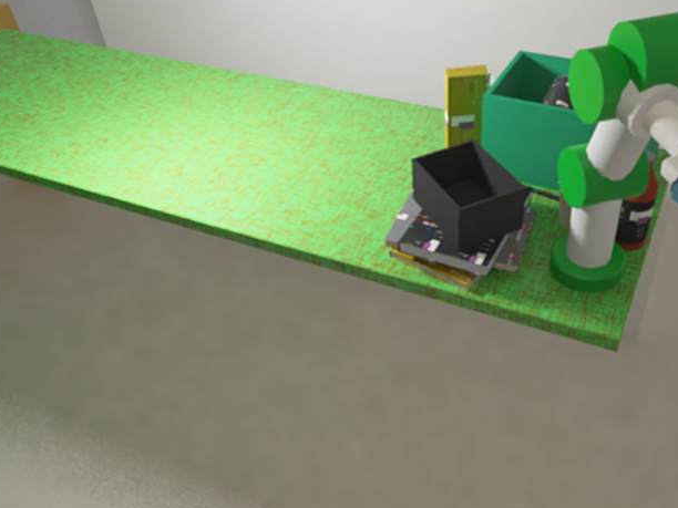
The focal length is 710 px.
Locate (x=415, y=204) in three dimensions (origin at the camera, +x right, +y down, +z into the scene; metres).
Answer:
(0.140, -0.091, 1.284)

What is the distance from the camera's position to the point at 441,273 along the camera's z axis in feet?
3.822

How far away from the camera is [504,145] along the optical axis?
52.04 inches

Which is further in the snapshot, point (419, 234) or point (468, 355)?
point (468, 355)

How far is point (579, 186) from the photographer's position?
100.1 centimetres

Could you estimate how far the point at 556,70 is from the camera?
137.9 cm

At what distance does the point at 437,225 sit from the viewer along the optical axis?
46.87 inches

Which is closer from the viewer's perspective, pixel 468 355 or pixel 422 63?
pixel 422 63

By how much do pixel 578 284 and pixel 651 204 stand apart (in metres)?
0.181

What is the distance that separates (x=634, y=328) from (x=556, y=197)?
1082 mm

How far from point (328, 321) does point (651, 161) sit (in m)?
1.492

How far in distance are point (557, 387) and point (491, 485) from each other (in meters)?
0.397

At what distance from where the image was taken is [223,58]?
231.3 centimetres

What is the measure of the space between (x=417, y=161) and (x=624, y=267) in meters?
0.382

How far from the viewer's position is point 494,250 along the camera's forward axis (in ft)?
3.715

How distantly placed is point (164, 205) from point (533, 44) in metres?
1.004

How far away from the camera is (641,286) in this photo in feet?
6.771

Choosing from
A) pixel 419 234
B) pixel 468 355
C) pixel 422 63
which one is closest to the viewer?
pixel 419 234

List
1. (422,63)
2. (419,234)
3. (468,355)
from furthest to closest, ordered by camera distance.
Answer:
(468,355), (422,63), (419,234)

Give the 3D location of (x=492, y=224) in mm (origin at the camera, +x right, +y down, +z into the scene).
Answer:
(248, -48, 1132)

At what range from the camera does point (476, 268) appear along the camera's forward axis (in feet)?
3.684

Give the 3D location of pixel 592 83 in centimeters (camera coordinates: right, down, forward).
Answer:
(30.3, -20.4, 83.2)
